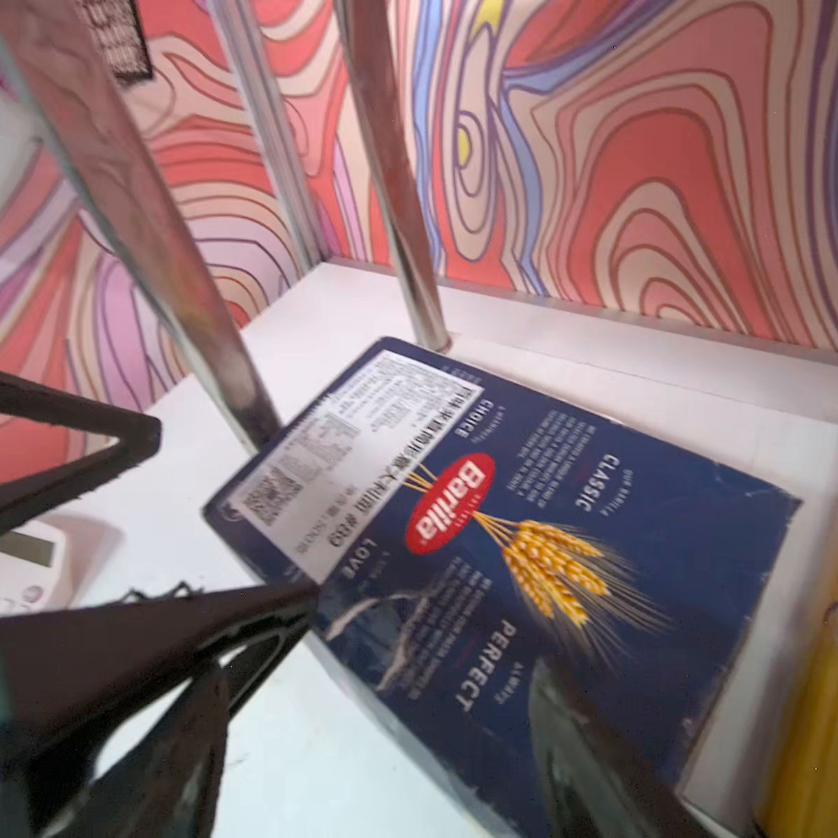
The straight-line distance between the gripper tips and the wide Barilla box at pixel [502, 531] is 11.4 cm.
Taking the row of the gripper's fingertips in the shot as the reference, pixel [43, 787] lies below it.
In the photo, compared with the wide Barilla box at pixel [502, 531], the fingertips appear lower.
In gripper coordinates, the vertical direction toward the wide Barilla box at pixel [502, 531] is down.
